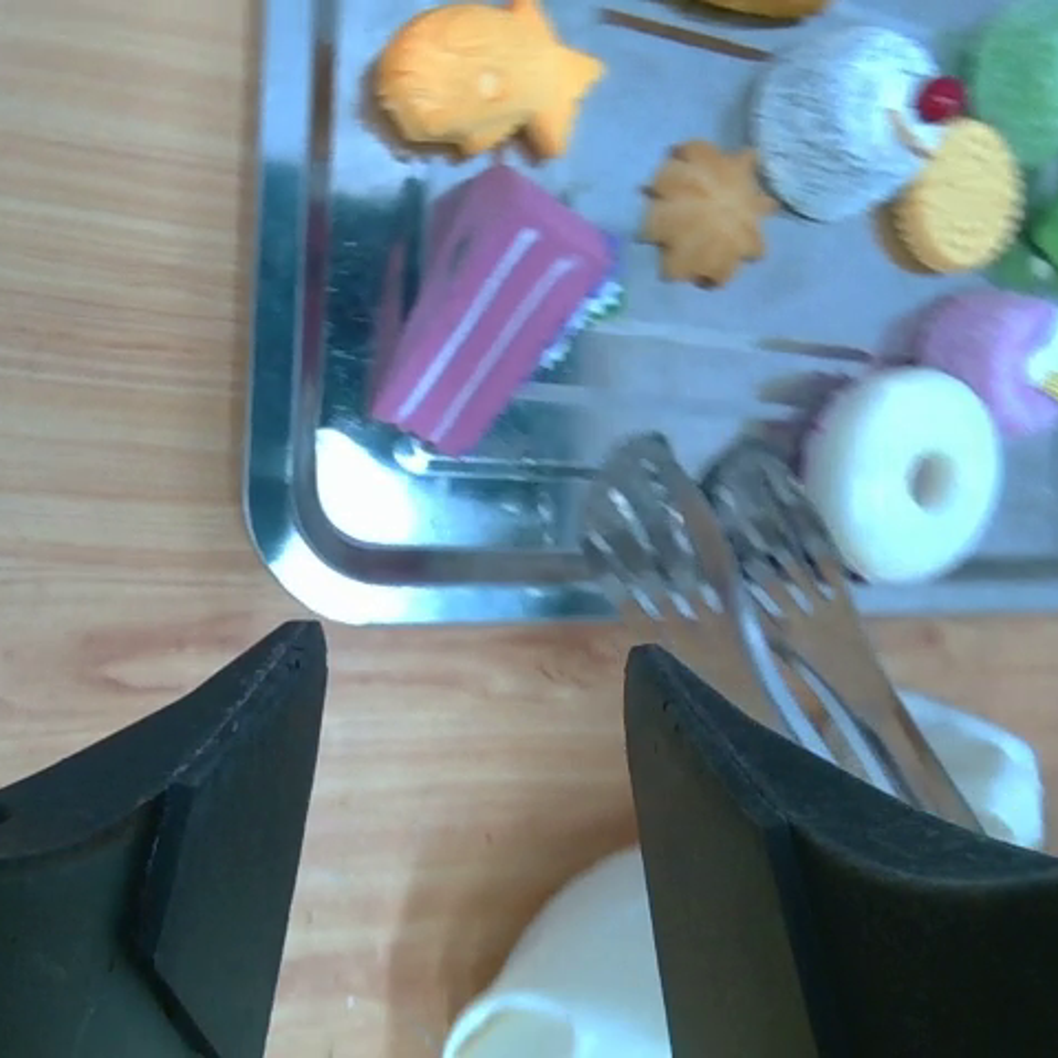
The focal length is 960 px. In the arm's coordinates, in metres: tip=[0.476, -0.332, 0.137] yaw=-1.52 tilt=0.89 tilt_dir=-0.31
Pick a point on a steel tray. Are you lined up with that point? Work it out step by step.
Steel tray: at (404, 534)
Where the gripper would land if lowered straight down: (311, 583)
Error right in the image ≈ 0.028 m
Error up in the image ≈ 0.013 m
Image right, in the arm's axes = (cos(yaw), sin(yaw)) = (cos(-1.52), sin(-1.52)) = (0.051, -0.999)
Image up, in the arm's axes = (-sin(yaw), cos(yaw)) = (0.999, 0.051)
Move = error right · image right + error up · image up = 0.028 · (0.051, -0.999) + 0.013 · (0.999, 0.051) = (0.014, -0.027) m
Target = tip + move = (0.476, -0.332) + (0.014, -0.027) = (0.490, -0.359) m
Distance to move = √(0.014² + (-0.027)²) = 0.030 m
Lined up (within 0.02 m)? 0.030 ≥ 0.02, so no
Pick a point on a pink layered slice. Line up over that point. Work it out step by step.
Pink layered slice: at (516, 263)
Where the gripper would land if lowered straight down: (311, 583)
Error right in the image ≈ 0.039 m
Error up in the image ≈ 0.079 m
Image right, in the arm's axes = (cos(yaw), sin(yaw)) = (cos(-1.52), sin(-1.52)) = (0.051, -0.999)
Image up, in the arm's axes = (-sin(yaw), cos(yaw)) = (0.999, 0.051)
Move = error right · image right + error up · image up = 0.039 · (0.051, -0.999) + 0.079 · (0.999, 0.051) = (0.081, -0.035) m
Target = tip + move = (0.476, -0.332) + (0.081, -0.035) = (0.557, -0.367) m
Distance to move = √(0.081² + (-0.035)²) = 0.088 m
Lined up before the move (within 0.02 m)? 0.088 ≥ 0.02, so no
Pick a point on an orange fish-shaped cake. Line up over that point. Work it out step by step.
Orange fish-shaped cake: at (483, 78)
Where the gripper would land if lowered straight down: (311, 583)
Error right in the image ≈ 0.039 m
Error up in the image ≈ 0.130 m
Image right, in the arm's axes = (cos(yaw), sin(yaw)) = (cos(-1.52), sin(-1.52)) = (0.051, -0.999)
Image up, in the arm's axes = (-sin(yaw), cos(yaw)) = (0.999, 0.051)
Move = error right · image right + error up · image up = 0.039 · (0.051, -0.999) + 0.130 · (0.999, 0.051) = (0.132, -0.032) m
Target = tip + move = (0.476, -0.332) + (0.132, -0.032) = (0.608, -0.364) m
Distance to move = √(0.132² + (-0.032)²) = 0.136 m
Lined up before the move (within 0.02 m)? 0.136 ≥ 0.02, so no
